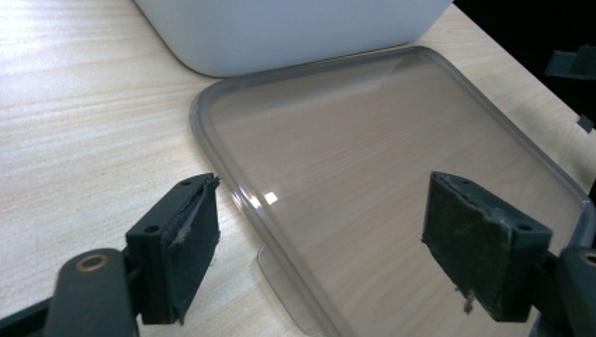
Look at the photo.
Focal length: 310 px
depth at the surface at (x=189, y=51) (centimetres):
17.4
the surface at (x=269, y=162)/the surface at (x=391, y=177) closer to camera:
surface at (x=269, y=162)
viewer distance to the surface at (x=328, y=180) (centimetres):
18.3
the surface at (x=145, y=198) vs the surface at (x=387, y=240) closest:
surface at (x=145, y=198)
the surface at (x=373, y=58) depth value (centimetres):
29.2
